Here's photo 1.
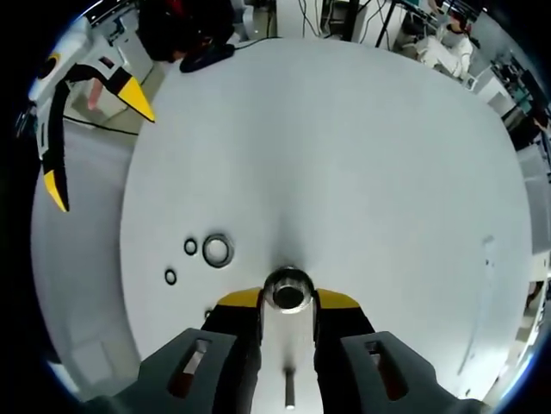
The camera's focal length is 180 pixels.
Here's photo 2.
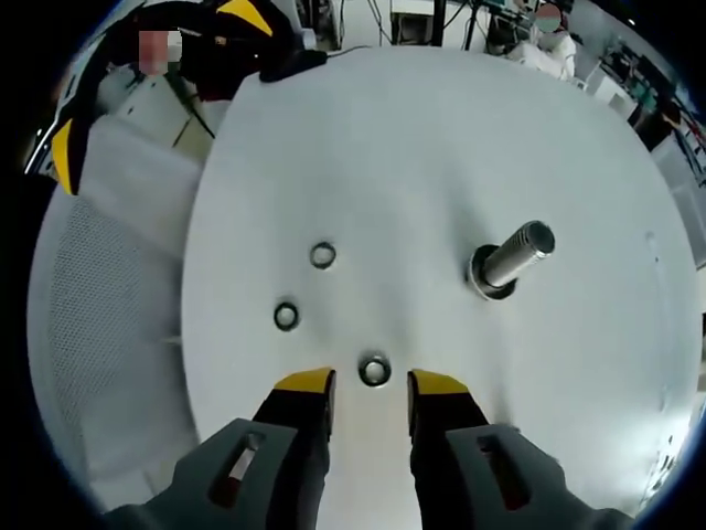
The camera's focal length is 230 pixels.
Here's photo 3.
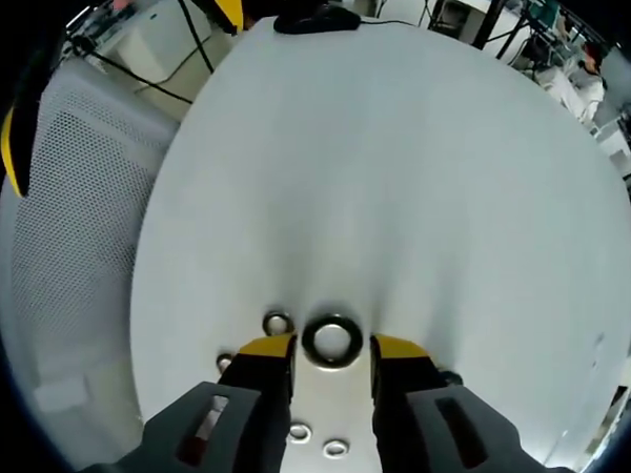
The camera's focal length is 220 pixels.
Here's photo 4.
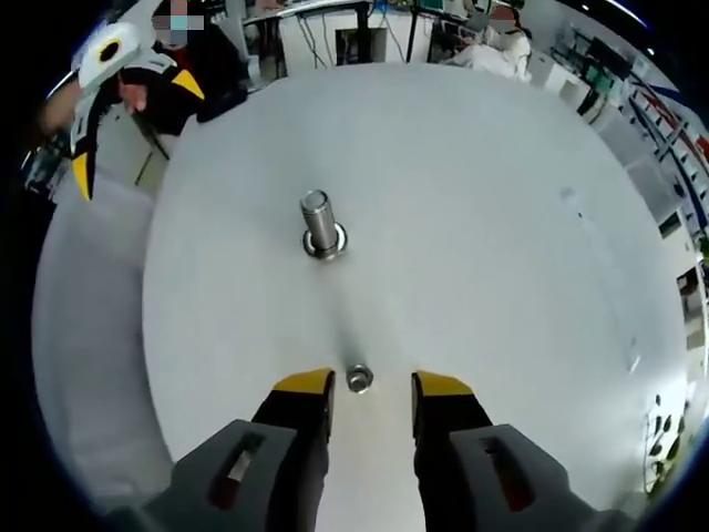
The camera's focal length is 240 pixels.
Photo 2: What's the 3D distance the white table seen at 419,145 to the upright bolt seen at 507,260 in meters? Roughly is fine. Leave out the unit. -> 0.13
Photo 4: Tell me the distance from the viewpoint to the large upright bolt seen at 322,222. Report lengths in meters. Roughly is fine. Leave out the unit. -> 0.15
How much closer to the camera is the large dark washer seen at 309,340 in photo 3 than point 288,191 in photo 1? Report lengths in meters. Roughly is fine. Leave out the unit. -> 0.06
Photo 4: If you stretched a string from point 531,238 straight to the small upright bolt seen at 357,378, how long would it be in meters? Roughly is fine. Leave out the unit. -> 0.22
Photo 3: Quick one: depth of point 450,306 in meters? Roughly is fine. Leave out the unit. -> 0.12
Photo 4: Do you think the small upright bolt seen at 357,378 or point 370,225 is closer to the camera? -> small upright bolt seen at 357,378
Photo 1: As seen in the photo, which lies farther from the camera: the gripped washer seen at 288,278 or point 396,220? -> point 396,220
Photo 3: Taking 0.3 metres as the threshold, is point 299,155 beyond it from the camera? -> No
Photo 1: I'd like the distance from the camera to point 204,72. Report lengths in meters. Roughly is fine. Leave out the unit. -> 0.23
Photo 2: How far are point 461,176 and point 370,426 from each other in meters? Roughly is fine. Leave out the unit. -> 0.19
